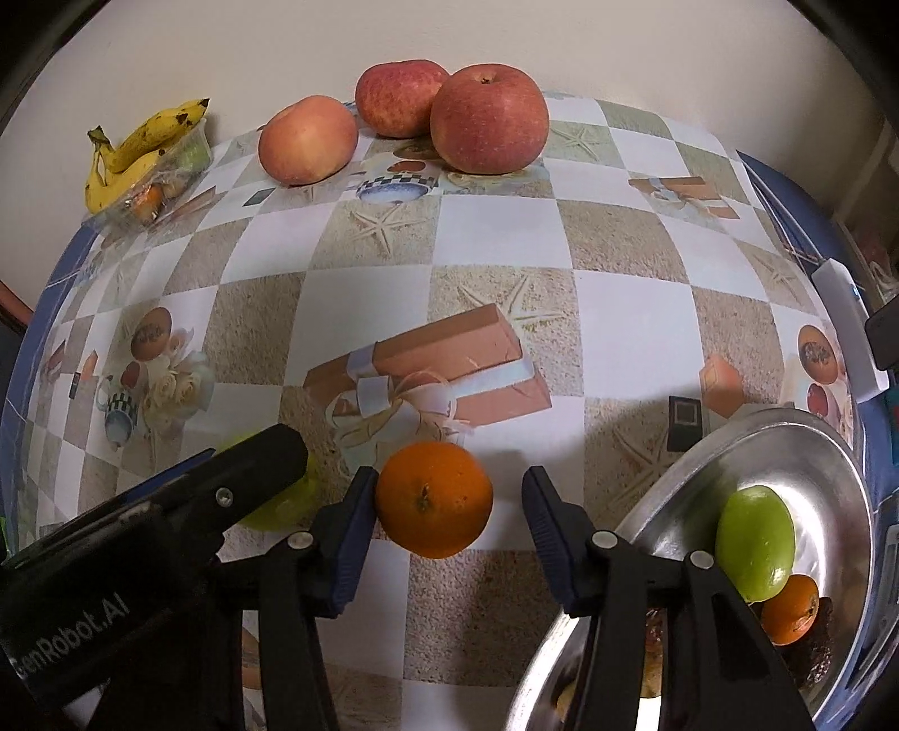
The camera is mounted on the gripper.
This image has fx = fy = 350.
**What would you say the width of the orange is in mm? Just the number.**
37

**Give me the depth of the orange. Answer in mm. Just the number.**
97

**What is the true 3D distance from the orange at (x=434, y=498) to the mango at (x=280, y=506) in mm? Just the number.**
60

